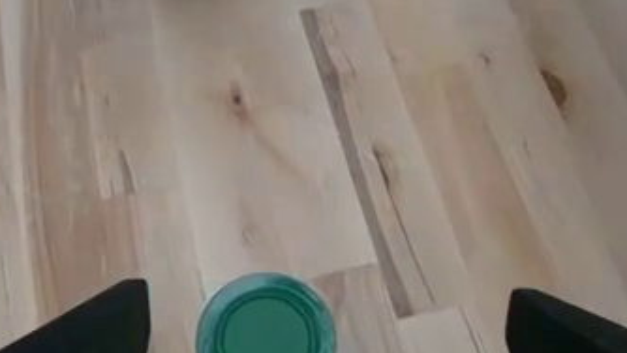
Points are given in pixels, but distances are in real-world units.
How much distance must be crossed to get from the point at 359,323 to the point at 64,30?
242mm

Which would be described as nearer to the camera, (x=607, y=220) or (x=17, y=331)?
(x=17, y=331)

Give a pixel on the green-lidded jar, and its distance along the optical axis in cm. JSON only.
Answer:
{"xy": [265, 338], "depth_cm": 19.0}

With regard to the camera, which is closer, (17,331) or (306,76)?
(17,331)

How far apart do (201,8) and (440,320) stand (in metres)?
0.231

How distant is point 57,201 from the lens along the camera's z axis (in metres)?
0.314

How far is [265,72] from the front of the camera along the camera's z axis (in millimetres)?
361

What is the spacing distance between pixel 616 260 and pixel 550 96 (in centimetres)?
10.2

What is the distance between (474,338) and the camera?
305 mm

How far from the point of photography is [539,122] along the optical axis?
363mm

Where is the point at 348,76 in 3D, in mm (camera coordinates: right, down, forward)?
(20, -59, 365)

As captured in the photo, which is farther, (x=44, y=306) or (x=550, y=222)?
(x=550, y=222)

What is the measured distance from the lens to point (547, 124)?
36.3 centimetres

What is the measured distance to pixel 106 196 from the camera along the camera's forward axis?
12.52 inches

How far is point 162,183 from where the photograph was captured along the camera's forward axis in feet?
1.064

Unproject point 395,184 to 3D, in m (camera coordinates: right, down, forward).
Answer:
(0.044, 0.005, 0.337)

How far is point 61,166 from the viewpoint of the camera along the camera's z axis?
1.059 ft

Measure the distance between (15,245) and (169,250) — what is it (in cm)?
7.9
